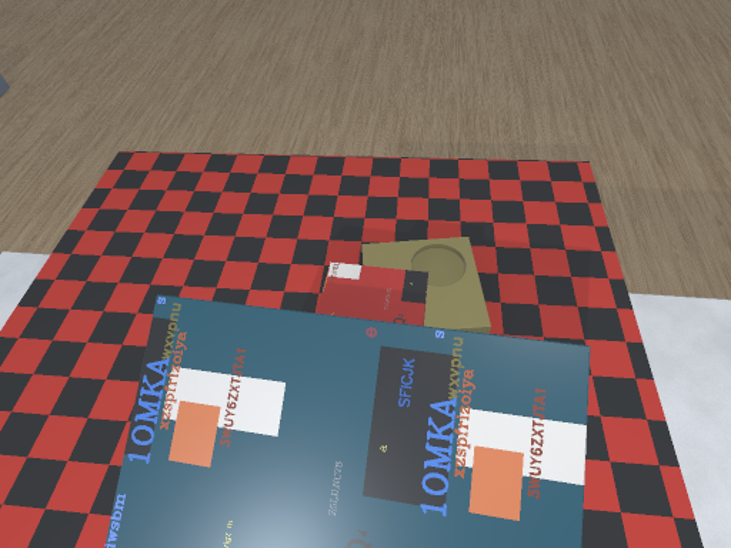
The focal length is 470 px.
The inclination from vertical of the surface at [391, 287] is 90 deg.
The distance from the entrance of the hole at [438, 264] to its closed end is 0.5 centimeters.
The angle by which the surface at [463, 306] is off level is 0 deg.
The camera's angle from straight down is 38 deg.
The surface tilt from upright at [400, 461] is 63 deg.
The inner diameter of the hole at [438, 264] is 3.9 centimeters.
